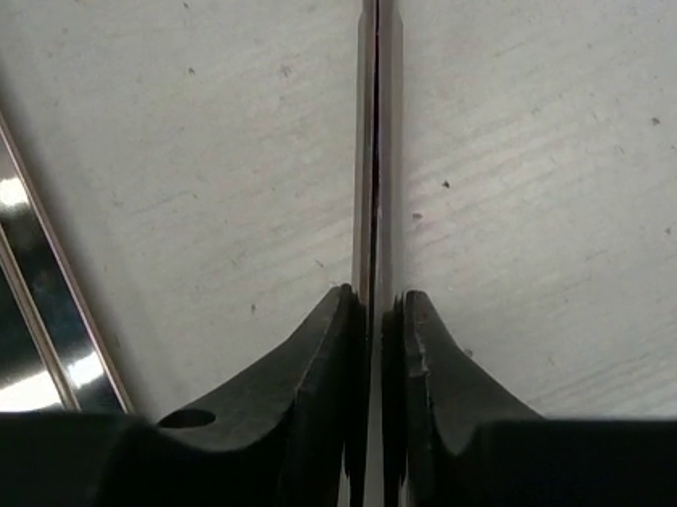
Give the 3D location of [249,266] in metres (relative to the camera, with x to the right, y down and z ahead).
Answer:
(-0.021, 0.003, 0.157)

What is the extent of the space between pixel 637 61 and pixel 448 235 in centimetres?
6.4

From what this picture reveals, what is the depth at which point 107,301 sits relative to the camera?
16.1 centimetres

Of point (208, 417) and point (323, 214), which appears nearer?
point (208, 417)

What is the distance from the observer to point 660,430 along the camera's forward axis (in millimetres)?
32

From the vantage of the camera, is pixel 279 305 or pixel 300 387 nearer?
pixel 300 387

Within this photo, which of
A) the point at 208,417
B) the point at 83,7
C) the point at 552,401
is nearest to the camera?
the point at 208,417

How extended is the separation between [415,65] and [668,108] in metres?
0.063

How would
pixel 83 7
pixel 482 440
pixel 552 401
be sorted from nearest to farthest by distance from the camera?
1. pixel 482 440
2. pixel 552 401
3. pixel 83 7

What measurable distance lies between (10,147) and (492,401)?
140 millimetres

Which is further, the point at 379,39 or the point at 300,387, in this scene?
the point at 379,39

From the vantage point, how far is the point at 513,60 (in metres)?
0.152

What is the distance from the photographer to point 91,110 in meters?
0.165

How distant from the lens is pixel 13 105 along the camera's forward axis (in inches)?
6.61

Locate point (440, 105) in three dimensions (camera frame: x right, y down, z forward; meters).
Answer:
(0.025, -0.037, 0.153)

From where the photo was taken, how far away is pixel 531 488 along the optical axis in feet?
0.102

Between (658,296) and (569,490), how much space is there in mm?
128

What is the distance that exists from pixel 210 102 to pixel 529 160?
0.265 ft

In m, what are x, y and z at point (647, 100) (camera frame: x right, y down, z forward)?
(0.076, -0.038, 0.146)

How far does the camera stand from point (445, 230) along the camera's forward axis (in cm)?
15.1

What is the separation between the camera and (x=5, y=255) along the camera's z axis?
164 mm

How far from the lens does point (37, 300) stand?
0.162 m
